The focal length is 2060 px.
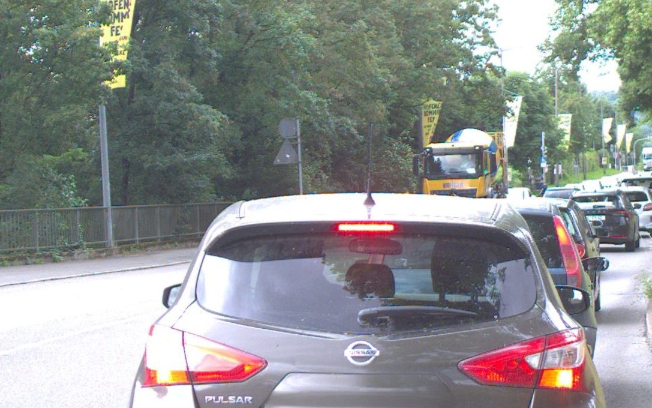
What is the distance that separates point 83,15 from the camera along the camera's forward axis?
47218 millimetres

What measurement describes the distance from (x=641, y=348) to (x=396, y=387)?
1343cm

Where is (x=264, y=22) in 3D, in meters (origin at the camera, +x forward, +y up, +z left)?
(61.00, 5.34, 1.81)

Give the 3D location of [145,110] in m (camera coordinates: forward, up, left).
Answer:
(56.73, 2.55, 4.99)

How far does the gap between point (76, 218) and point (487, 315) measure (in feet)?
133

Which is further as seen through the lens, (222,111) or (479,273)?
(222,111)

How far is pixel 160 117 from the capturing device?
58341mm

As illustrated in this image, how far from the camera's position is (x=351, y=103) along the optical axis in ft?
235

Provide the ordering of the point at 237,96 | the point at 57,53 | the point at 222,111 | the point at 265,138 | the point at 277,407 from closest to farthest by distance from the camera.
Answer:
the point at 277,407, the point at 57,53, the point at 222,111, the point at 237,96, the point at 265,138

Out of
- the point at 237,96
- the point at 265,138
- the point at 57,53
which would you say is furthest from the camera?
the point at 265,138

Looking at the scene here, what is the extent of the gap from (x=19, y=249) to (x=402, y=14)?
35.9m

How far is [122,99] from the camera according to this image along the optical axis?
47.5 metres

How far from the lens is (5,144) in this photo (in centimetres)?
4779

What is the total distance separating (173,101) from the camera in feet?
184

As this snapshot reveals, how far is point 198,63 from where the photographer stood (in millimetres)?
61175

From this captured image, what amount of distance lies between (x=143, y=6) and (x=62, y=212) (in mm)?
5786

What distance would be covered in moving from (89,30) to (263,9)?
14.6 m

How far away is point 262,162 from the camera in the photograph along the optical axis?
69.6 m

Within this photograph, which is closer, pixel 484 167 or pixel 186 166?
pixel 186 166

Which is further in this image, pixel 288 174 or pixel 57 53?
pixel 288 174

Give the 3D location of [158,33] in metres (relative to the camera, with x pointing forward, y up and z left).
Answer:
(56.49, 4.64, 4.60)

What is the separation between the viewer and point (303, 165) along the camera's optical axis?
69858 mm

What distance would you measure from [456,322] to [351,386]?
419mm
